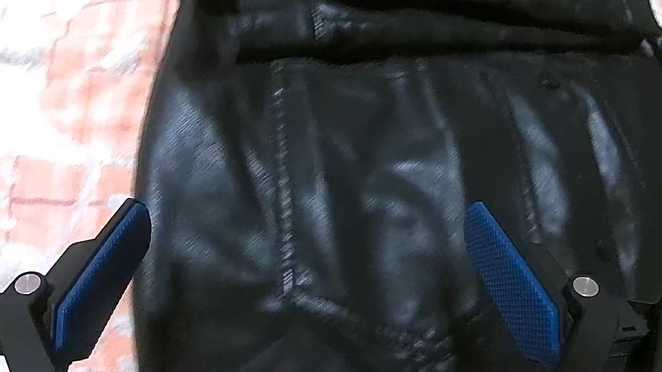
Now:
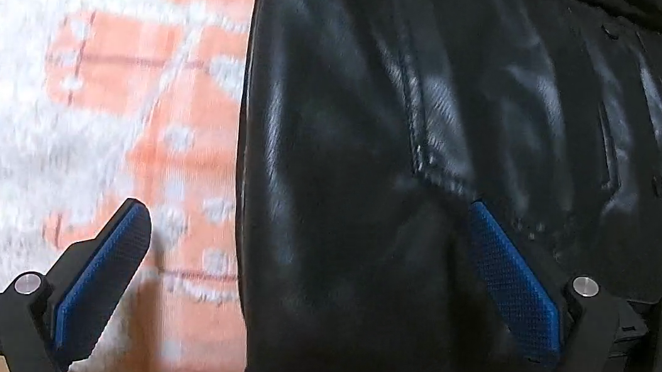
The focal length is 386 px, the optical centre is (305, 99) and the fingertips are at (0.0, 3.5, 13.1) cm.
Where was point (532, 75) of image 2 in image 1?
[429, 169]
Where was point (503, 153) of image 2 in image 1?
[384, 262]
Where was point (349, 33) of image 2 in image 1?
[222, 162]
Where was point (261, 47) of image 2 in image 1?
[140, 187]
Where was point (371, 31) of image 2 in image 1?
[245, 156]
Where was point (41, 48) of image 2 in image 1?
out of view
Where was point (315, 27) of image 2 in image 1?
[186, 162]
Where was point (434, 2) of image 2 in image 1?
[315, 109]
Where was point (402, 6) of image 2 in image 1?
[281, 120]
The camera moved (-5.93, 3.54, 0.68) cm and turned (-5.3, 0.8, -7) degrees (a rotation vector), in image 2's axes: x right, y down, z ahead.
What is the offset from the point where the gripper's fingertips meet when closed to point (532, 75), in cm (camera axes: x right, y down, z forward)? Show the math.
Same point in image 1: (429, 169)
Lens distortion: too large to triangulate
Depth ≈ 16.7 cm
Right of the camera ≈ 11.2 cm
Down from the camera ≈ -1.2 cm
From the fingertips = (right, down, depth) − fingertips = (11.2, -1.2, 16.7) − (0.0, 3.5, 13.1) = (11.2, -4.7, 3.6) cm
Between the fingers? no
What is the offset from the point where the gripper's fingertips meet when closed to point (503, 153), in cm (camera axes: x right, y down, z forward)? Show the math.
Same point in image 1: (384, 262)
Lens distortion: too large to triangulate
Depth ≈ 14.5 cm
Right of the camera ≈ 8.3 cm
Down from the camera ≈ 2.2 cm
From the fingertips = (right, down, depth) − fingertips = (8.3, 2.2, 14.5) − (0.0, 3.5, 13.1) = (8.3, -1.3, 1.4) cm
Between the fingers? no
